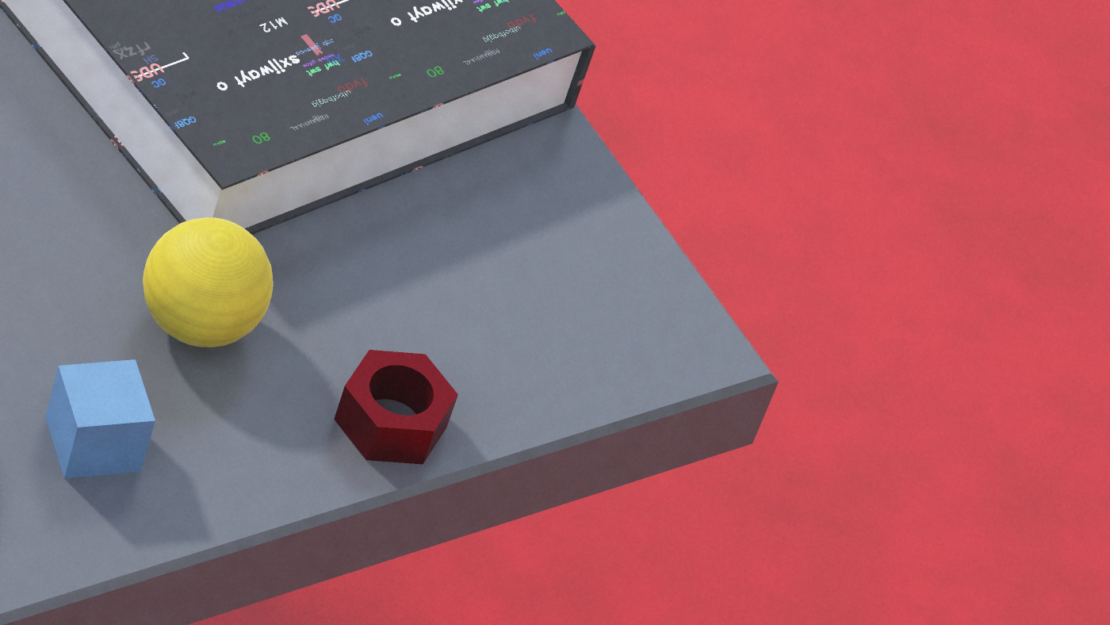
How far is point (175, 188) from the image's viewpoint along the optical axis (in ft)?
4.112

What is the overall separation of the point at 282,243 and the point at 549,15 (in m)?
0.104

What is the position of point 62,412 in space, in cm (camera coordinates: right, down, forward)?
(-12.2, 2.5, 118.6)

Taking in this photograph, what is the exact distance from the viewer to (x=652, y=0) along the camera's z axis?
2.352 metres

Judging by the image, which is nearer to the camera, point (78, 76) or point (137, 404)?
point (137, 404)

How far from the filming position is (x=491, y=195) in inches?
50.75

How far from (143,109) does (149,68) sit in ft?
0.035

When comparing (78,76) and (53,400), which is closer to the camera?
(53,400)

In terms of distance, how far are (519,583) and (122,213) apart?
0.851 metres

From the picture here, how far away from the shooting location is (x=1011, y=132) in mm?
2352

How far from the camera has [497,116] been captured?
1300 millimetres

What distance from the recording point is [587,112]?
228.9 cm

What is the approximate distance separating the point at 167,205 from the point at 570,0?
1.094 meters

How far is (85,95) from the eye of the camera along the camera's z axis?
4.181ft

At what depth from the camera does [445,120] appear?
1.284 meters

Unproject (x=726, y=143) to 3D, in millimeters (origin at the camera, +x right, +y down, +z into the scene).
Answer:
(82, -81, 2298)
